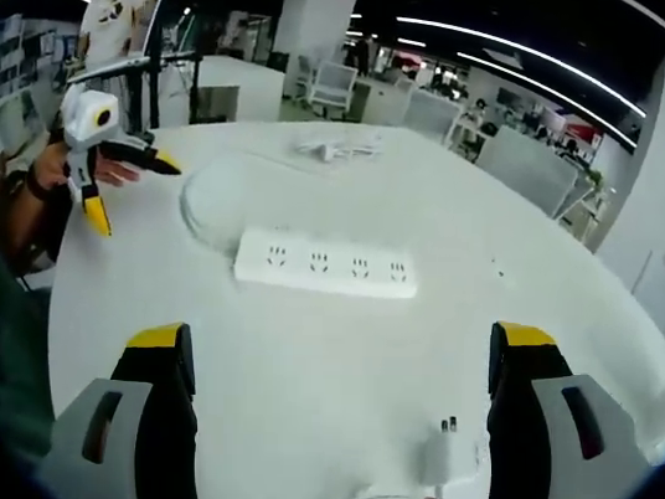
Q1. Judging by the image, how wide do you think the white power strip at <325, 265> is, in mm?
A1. 56

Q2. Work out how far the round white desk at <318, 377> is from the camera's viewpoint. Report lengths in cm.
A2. 19.2

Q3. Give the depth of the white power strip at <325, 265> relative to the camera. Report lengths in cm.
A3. 27.3

